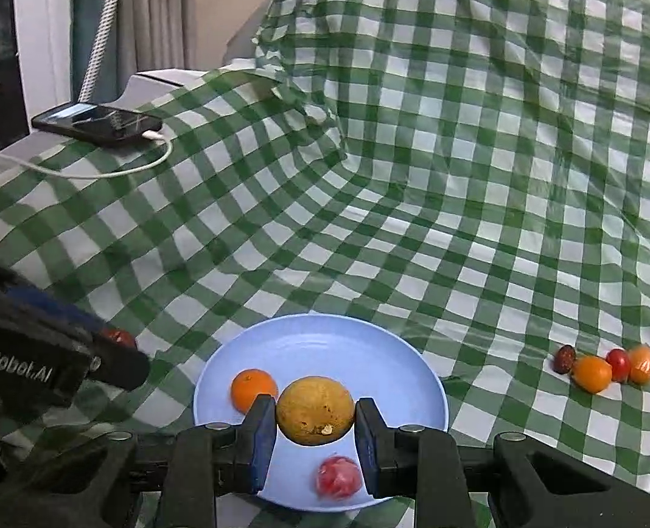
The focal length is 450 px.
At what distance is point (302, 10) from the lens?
2.336 ft

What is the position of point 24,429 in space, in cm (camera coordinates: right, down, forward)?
(-23.5, 12.5, 28.0)

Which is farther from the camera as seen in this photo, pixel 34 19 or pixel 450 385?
pixel 34 19

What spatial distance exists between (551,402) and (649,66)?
1.746 ft

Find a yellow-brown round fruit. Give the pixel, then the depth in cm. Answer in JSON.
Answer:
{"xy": [316, 409], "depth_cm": 13.2}

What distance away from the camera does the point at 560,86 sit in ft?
1.900

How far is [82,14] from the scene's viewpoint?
0.815m

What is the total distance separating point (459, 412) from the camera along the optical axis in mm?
367

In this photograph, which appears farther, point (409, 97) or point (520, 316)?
point (409, 97)

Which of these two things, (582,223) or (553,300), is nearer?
(553,300)

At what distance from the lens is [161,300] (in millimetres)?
431

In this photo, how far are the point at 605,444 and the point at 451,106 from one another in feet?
1.706

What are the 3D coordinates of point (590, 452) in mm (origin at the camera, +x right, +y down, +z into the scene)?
(234, 160, 324)

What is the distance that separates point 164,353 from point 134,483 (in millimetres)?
324

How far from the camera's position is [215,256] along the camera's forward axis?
0.496m

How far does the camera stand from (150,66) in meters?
0.957

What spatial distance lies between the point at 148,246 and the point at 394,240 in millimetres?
315

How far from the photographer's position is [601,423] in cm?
35.2
